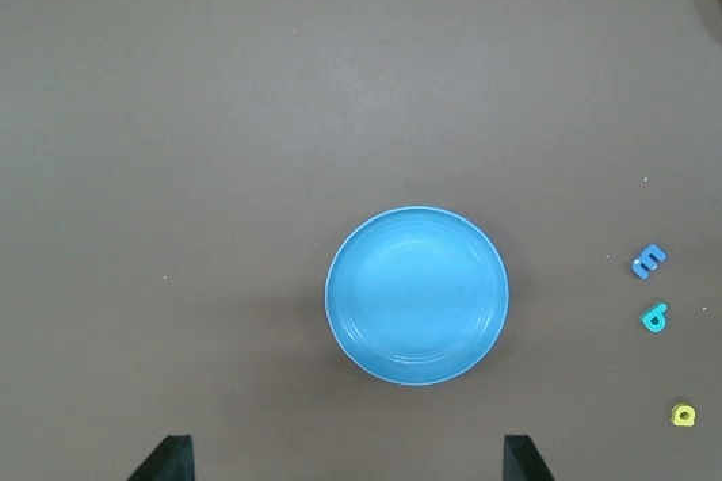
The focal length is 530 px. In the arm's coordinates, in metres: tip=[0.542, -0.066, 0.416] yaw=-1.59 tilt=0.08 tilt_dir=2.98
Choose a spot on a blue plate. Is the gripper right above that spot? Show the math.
Blue plate: pixel (416, 296)
Spot straight below the gripper: (378, 242)
Error right in the image ≈ 0.041 m
Error up in the image ≈ -0.061 m
Image right, in the arm's axes = (cos(yaw), sin(yaw)) = (cos(-1.59), sin(-1.59)) = (-0.019, -1.000)
Image up, in the arm's axes = (-sin(yaw), cos(yaw)) = (1.000, -0.019)
Move = error right · image right + error up · image up = 0.041 · (-0.019, -1.000) + (-0.061) · (1.000, -0.019) = (-0.062, -0.040) m
Target = tip + move = (0.542, -0.066) + (-0.062, -0.040) = (0.480, -0.106) m
Distance to move = √((-0.062)² + (-0.040)²) = 0.074 m
Lined up (within 0.02 m)? 0.074 ≥ 0.02, so no
